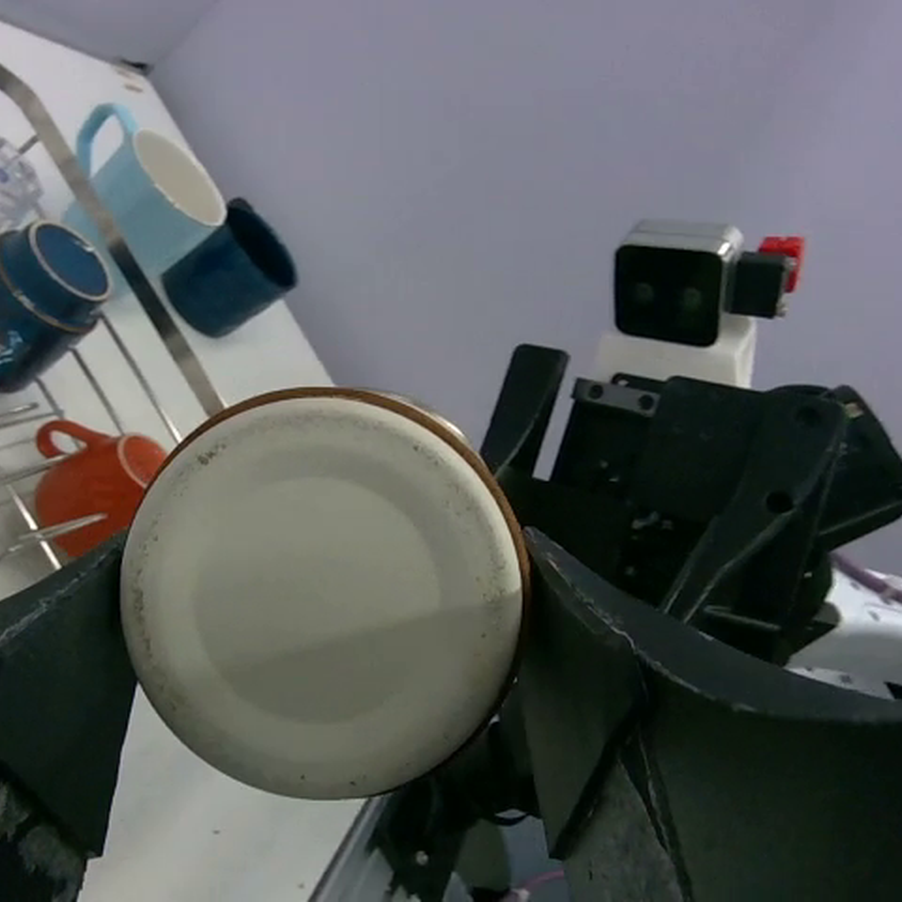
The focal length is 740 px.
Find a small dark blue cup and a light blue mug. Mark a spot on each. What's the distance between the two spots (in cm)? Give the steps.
Small dark blue cup: at (38, 286), depth: about 35.5 cm
Light blue mug: at (158, 192), depth: about 47.9 cm
Gap across the image: about 9.3 cm
Depth gap = 47.9 - 35.5 = 12.4 cm
Straight-line distance = sqrt(gap across the image^2 + depth gap^2) = sqrt(9.3^2 + 12.4^2) = 15.5 cm
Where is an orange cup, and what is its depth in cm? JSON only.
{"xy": [109, 474], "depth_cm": 36.8}
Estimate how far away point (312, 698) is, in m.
0.119
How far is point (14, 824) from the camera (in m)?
0.090
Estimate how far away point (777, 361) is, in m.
0.706
